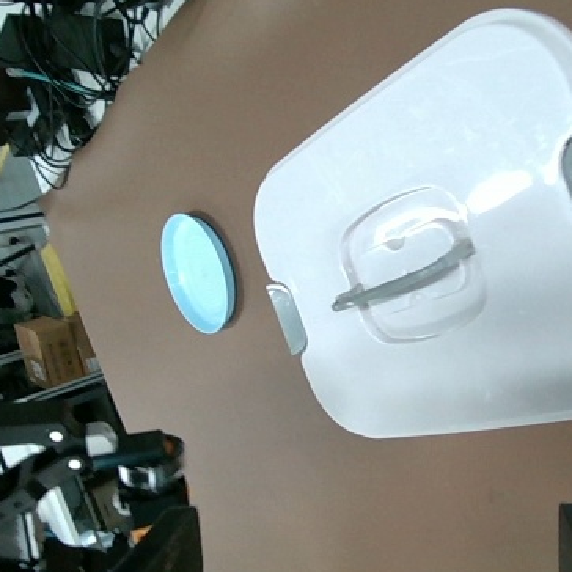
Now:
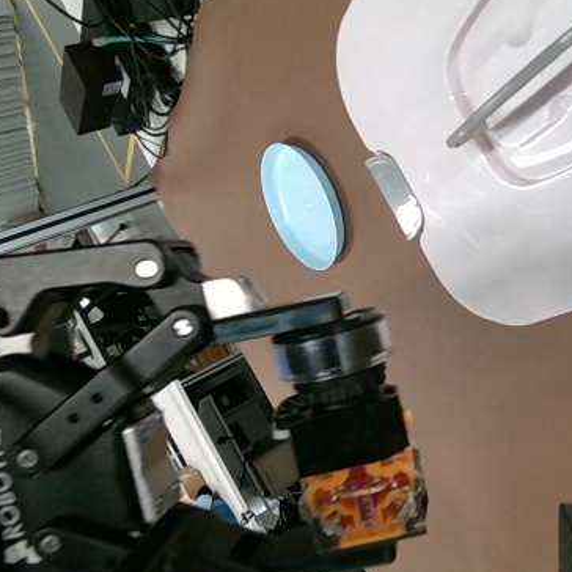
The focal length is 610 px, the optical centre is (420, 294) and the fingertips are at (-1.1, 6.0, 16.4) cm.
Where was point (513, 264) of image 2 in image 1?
[371, 394]
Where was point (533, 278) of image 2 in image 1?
[384, 408]
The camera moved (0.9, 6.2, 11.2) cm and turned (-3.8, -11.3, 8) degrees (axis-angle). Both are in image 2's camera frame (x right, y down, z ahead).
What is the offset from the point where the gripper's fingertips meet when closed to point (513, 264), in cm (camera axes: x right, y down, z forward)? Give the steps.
In image 1: (371, 394)
Lens distortion: small
Corrected for the turn = (371, 394) rotated by (3.8, 11.3, -8) degrees = (503, 351)
Parallax in y = 351 - 264 = 87 px
Pixels from centre = 351 - 294 = 57 px
Depth = (focal length × move down - pixels from centre × move ahead) / parallax = (610 × 6.2 - 57 × 11.2) / 87 = (3782 - 638.4) / 87 = 3143.6 / 87 = 36.1 cm
Right of the camera = (x - centre x) × depth / focal length = (513 - 420) × 36.1 / 610 = 5.5 cm
Down from the camera = (y - centre y) × depth / focal length = (264 - 294) × 36.1 / 610 = -1.8 cm
Offset = (right, down, depth) - fingertips = (5.5, -1.8, 36.1) - (-1.1, 6.0, 16.4) = (6.6, -7.8, 19.7) cm
If I closed now, would that point be between the fingertips? no
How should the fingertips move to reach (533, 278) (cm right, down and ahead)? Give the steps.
In image 1: (384, 408)
Lens distortion: small
Corrected for the turn = (384, 408) rotated by (3.8, 11.3, -8) degrees = (518, 363)
Parallax in y = 363 - 278 = 85 px
Pixels from centre = 363 - 294 = 69 px
Depth = (focal length × move down - pixels from centre × move ahead) / parallax = (610 × 6.2 - 69 × 11.2) / 85 = (3782 - 772.8) / 85 = 3009.2 / 85 = 35.4 cm
Right of the camera = (x - centre x) × depth / focal length = (533 - 420) × 35.4 / 610 = 6.6 cm
Down from the camera = (y - centre y) × depth / focal length = (278 - 294) × 35.4 / 610 = -0.9 cm
Offset = (right, down, depth) - fingertips = (6.6, -0.9, 35.4) - (-1.1, 6.0, 16.4) = (7.7, -6.9, 19.0) cm
If I closed now, would that point be between the fingertips? no
